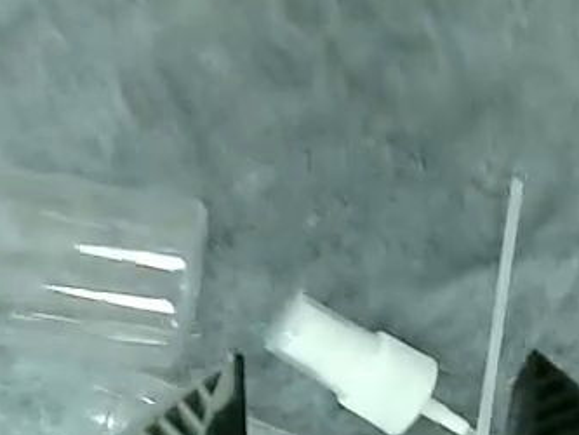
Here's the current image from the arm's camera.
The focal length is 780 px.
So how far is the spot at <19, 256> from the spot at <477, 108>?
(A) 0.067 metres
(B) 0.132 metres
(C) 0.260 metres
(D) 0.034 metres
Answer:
(B) 0.132 metres
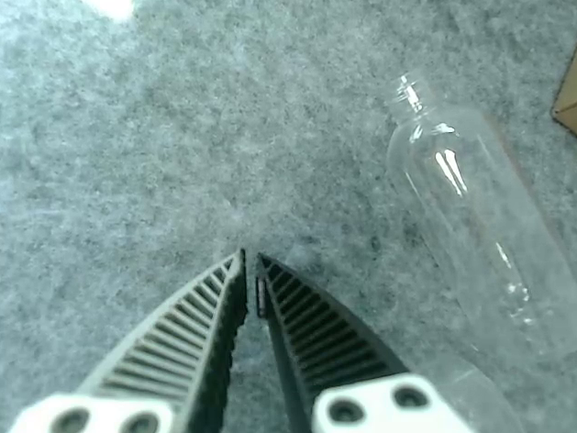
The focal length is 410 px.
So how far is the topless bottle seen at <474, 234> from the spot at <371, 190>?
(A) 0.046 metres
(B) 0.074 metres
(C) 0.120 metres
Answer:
(A) 0.046 metres
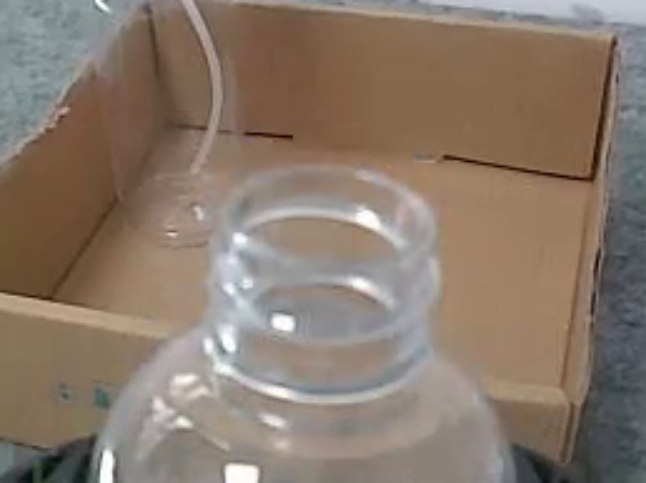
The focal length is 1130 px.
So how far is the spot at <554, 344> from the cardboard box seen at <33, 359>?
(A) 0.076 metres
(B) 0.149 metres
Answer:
(B) 0.149 metres
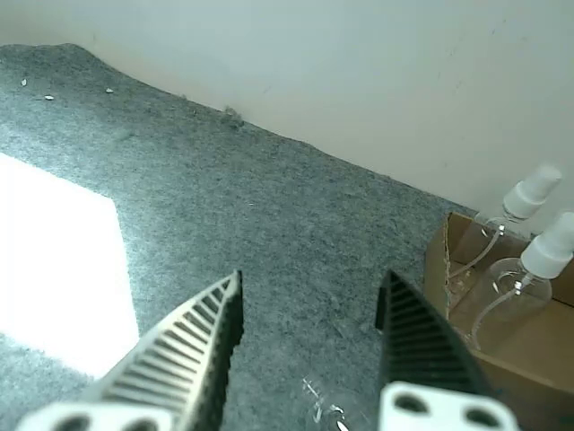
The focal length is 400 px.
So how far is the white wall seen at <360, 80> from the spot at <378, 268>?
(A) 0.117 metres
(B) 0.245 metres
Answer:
(B) 0.245 metres
